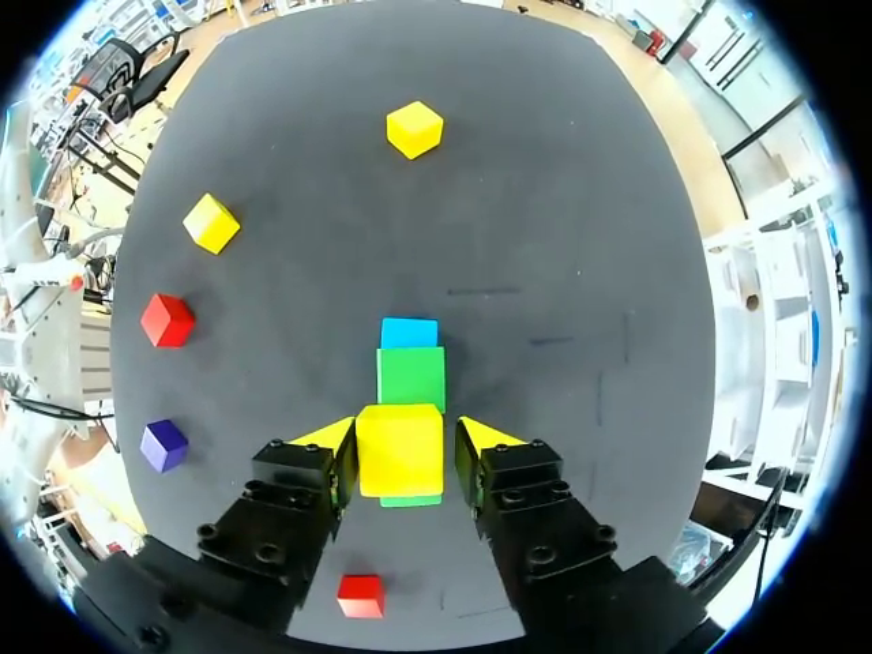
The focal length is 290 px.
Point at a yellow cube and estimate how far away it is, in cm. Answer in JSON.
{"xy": [413, 126], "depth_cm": 17.1}
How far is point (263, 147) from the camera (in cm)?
19.5
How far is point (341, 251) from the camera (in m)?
0.19
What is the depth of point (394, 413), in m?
0.10
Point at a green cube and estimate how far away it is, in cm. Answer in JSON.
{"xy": [410, 371], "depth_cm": 12.4}
